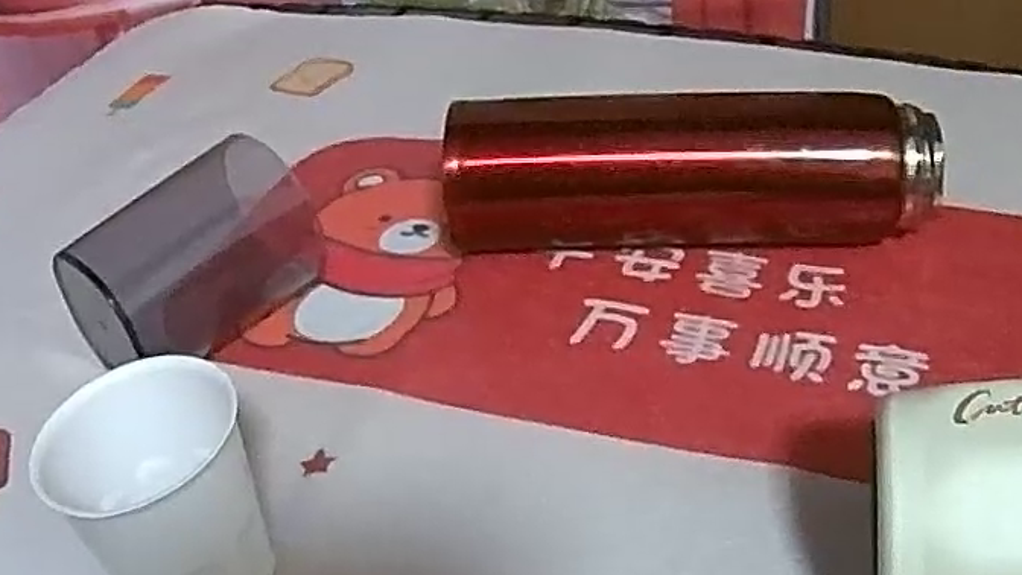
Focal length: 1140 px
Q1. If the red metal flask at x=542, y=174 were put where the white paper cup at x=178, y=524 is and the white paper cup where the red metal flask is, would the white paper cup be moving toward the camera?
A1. no

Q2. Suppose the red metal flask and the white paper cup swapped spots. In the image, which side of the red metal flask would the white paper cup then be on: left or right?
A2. right

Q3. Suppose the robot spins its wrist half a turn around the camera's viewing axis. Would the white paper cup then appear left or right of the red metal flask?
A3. right

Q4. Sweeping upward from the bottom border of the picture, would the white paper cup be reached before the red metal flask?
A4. yes

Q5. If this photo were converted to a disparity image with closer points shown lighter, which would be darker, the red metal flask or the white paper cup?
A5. the red metal flask

